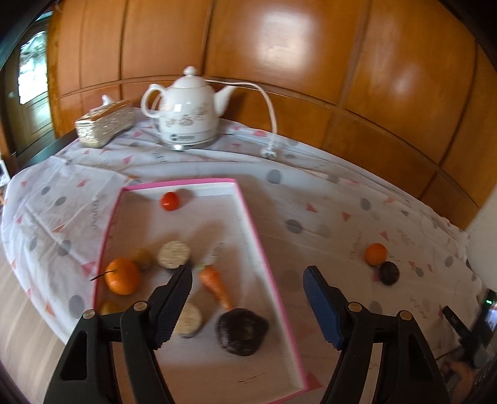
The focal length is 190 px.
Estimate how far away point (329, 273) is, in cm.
24.0
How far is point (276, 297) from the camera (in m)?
0.17
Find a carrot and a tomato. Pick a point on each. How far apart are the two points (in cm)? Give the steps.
Carrot: pixel (216, 286), depth ≈ 18.7 cm
Tomato: pixel (170, 201), depth ≈ 25.8 cm
Difference across the image ≈ 12.2 cm
Depth difference = 25.8 − 18.7 = 7.1 cm
Distance = √(difference across the image² + depth difference²) = √(12.2² + 7.1²) = 14.1 cm
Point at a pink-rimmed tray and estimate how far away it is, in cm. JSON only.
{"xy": [238, 248], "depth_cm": 24.2}
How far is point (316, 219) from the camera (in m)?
0.31
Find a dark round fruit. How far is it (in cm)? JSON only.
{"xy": [389, 273], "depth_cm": 23.4}
